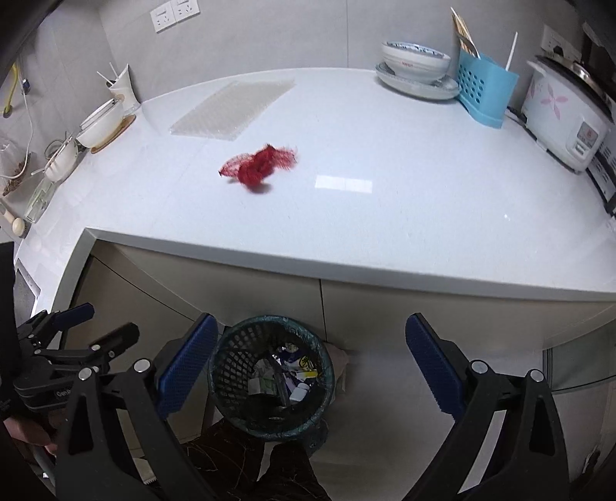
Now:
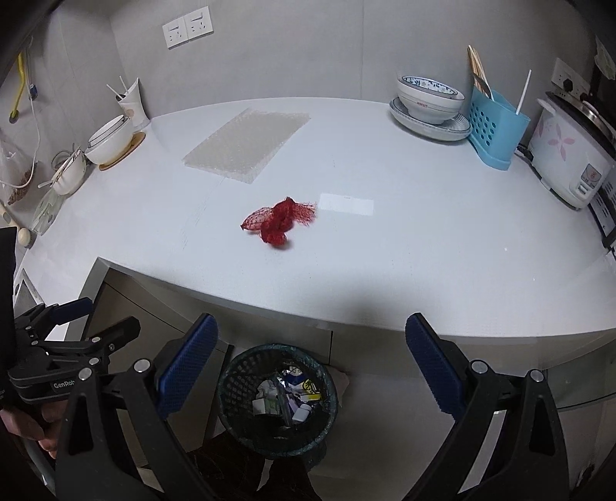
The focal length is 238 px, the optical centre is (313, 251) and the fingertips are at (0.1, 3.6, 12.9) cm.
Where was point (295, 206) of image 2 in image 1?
[275, 152]
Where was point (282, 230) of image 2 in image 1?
[261, 174]
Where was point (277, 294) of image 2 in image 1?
[253, 235]
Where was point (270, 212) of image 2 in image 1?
[248, 158]
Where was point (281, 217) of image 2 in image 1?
[260, 162]
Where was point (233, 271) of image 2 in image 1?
[210, 217]
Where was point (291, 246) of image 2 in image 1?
[270, 190]
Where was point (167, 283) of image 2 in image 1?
[146, 239]
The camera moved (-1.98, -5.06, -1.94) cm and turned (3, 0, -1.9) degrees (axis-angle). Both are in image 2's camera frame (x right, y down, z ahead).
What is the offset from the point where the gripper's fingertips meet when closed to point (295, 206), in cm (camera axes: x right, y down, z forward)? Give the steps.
Same point in image 1: (275, 152)
Lens distortion: too large to triangulate
Depth ≈ 28.9 cm
Right of the camera = (x - centre x) × depth / focal length = (295 - 313) × 28.9 / 238 = -2.2 cm
Down from the camera = (y - centre y) × depth / focal length = (206 - 251) × 28.9 / 238 = -5.5 cm
From the fingertips = (right, down, depth) - fingertips = (-2.2, -5.5, 28.9) - (0.1, 3.6, 12.9) = (-2.3, -9.1, 16.0) cm
Between the fingers? no
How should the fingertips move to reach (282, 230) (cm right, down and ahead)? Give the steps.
Same point in image 1: (261, 174)
Lens distortion: too large to triangulate
Depth ≈ 27.9 cm
Right of the camera = (x - centre x) × depth / focal length = (282 - 313) × 27.9 / 238 = -3.6 cm
Down from the camera = (y - centre y) × depth / focal length = (230 - 251) × 27.9 / 238 = -2.5 cm
From the fingertips = (right, down, depth) - fingertips = (-3.6, -2.5, 27.9) - (0.1, 3.6, 12.9) = (-3.7, -6.1, 15.0) cm
Between the fingers? no
